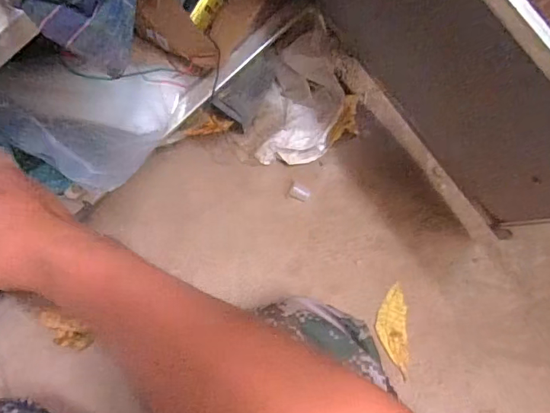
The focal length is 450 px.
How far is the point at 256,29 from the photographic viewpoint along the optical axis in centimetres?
58.1

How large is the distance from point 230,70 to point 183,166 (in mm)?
154

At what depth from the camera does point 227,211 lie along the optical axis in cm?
64.1

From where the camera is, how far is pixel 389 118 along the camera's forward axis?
2.042 feet

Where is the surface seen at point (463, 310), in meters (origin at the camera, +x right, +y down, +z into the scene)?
(0.251, 0.138, 0.605)

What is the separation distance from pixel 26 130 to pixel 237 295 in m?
0.340

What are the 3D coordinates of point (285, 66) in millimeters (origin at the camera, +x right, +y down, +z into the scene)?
(14, -193, 629)

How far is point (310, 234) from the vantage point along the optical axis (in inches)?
24.71

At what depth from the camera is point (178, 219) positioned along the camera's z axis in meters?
0.648

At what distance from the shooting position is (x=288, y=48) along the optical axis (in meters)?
0.621

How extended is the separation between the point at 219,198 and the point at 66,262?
382 millimetres

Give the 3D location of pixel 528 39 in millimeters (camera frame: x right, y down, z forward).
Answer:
(164, -108, 294)

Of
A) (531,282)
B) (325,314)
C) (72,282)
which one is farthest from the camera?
(531,282)

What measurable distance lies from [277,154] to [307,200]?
0.076 m

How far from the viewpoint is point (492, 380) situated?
0.593m

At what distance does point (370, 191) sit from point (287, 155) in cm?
12.5

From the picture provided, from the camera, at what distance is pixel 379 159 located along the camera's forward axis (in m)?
0.624

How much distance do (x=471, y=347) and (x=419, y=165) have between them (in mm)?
249

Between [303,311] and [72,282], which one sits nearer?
[72,282]

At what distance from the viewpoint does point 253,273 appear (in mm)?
635

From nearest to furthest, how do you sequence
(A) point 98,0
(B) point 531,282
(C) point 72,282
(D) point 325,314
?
(A) point 98,0 < (C) point 72,282 < (D) point 325,314 < (B) point 531,282

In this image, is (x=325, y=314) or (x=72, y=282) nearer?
(x=72, y=282)

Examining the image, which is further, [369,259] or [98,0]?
[369,259]
